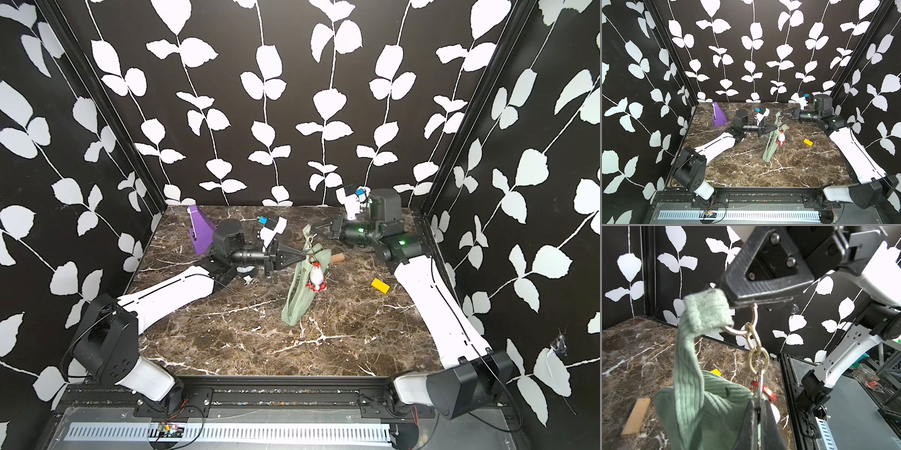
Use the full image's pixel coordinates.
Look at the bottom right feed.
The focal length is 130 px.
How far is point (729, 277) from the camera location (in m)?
0.068

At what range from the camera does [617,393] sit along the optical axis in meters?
0.341

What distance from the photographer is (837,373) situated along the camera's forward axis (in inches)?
14.06

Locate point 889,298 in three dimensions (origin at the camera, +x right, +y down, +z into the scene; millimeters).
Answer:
(273, -73, 227)

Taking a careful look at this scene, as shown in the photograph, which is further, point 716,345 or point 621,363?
point 716,345

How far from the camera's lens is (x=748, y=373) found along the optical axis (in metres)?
0.529

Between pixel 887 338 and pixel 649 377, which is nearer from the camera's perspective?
pixel 887 338

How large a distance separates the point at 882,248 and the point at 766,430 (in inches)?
10.60

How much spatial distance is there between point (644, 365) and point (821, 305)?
2.460ft

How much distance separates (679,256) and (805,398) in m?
0.741

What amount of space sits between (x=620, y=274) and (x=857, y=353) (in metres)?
0.823

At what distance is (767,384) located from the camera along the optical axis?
1.683 ft

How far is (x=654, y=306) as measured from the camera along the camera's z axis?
662 mm

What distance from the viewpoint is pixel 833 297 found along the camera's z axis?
0.582 meters

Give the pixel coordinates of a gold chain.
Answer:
(756, 346)

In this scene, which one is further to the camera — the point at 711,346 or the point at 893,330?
the point at 711,346

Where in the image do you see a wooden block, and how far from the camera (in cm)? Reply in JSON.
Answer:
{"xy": [636, 417], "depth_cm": 30.5}

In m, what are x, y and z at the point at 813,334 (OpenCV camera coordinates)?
(0.350, -0.019, 0.679)

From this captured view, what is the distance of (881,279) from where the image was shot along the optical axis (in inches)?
7.78
